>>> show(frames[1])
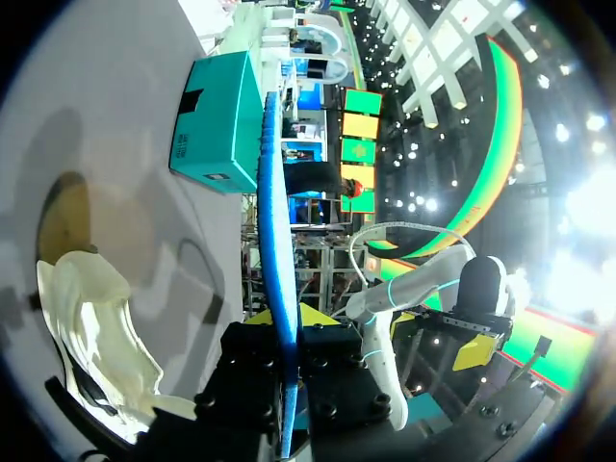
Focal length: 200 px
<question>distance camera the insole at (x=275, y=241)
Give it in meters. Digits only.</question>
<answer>0.07</answer>
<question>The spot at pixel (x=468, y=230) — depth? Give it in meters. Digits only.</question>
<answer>3.58</answer>
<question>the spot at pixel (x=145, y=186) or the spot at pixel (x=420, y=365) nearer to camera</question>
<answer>spot at pixel (x=145, y=186)</answer>
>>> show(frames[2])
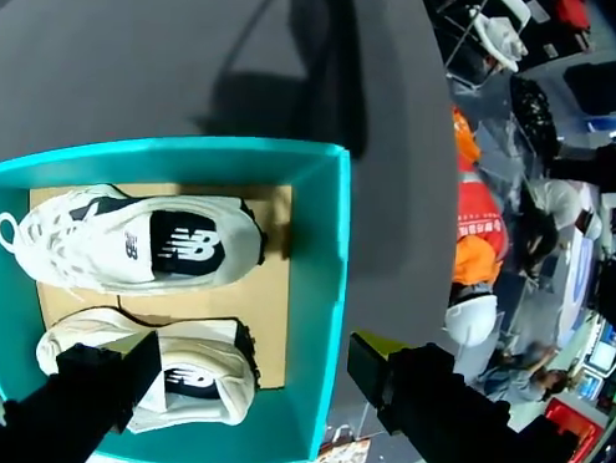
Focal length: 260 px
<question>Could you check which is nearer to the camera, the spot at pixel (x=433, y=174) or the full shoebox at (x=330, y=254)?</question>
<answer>full shoebox at (x=330, y=254)</answer>
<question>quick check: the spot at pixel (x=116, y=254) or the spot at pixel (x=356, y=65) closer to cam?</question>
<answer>spot at pixel (x=116, y=254)</answer>
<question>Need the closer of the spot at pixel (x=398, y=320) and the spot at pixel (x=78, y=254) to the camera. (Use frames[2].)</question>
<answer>spot at pixel (x=78, y=254)</answer>
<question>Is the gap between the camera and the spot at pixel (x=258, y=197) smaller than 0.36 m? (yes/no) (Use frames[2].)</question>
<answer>yes</answer>
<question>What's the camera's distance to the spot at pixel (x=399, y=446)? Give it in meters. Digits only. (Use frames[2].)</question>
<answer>1.29</answer>
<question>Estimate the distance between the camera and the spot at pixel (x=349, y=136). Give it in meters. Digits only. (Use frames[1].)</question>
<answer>6.73</answer>
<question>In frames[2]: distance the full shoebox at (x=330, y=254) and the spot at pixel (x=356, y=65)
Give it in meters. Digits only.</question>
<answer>0.29</answer>
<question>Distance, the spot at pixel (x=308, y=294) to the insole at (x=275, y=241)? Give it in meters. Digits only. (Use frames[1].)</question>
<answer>2.50</answer>
